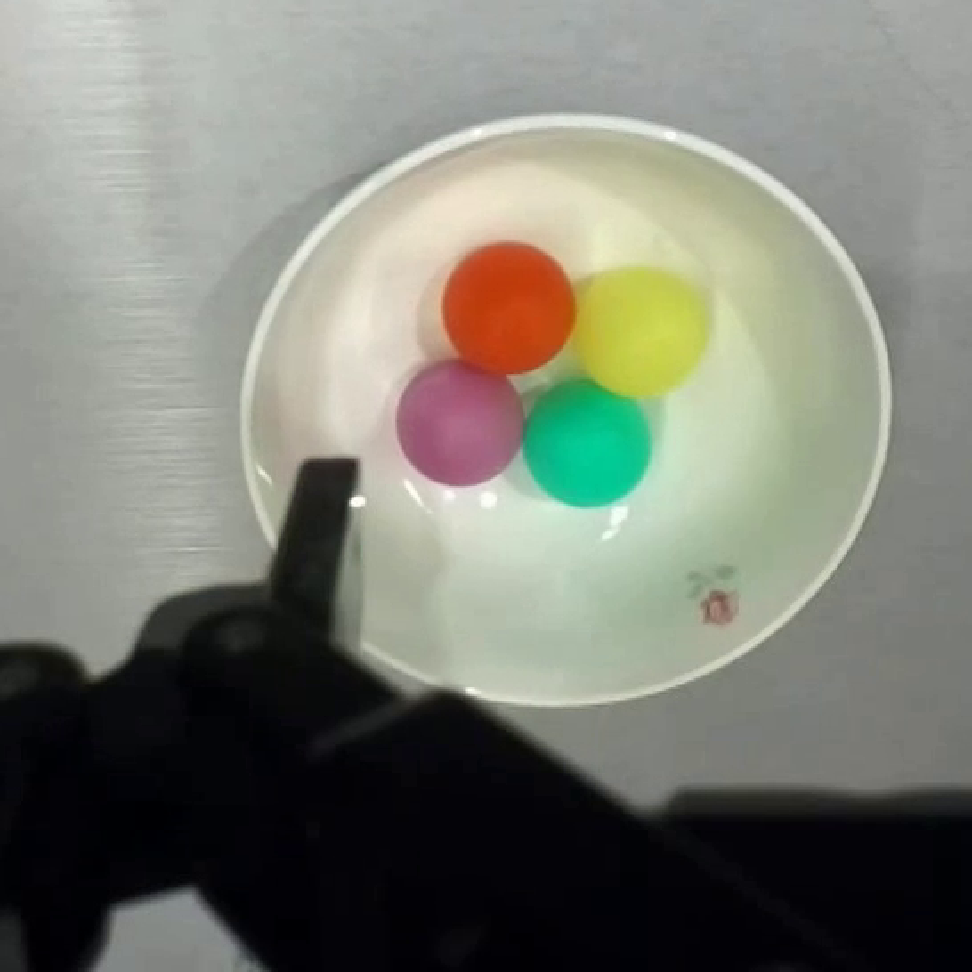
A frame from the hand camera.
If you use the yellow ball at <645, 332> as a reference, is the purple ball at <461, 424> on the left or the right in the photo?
left
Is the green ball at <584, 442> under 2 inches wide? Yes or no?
yes
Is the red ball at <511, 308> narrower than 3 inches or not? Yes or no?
yes
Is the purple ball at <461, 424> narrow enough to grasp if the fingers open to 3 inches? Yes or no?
yes
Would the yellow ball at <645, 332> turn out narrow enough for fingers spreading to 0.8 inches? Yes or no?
no
